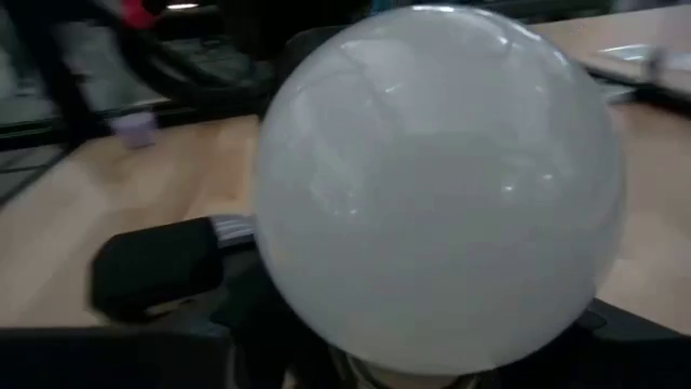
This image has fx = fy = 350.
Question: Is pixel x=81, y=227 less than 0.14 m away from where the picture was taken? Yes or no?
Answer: no

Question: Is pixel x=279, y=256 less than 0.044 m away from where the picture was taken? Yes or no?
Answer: no

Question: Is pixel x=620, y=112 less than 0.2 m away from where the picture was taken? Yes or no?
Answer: no

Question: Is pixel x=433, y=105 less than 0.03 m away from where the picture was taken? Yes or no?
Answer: no

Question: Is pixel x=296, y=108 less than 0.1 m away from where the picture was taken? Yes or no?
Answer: yes

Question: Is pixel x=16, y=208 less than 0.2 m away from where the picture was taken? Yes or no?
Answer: no

